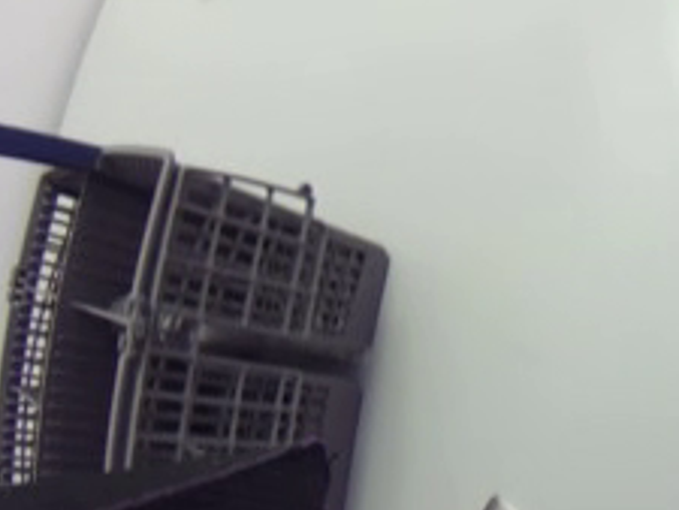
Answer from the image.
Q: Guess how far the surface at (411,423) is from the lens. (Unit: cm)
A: 27.4
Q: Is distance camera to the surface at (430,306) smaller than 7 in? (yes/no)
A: No.
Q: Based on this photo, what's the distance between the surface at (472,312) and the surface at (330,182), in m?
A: 0.115
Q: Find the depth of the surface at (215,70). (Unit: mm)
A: 466
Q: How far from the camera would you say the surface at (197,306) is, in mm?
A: 233
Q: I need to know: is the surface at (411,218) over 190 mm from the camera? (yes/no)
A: Yes.
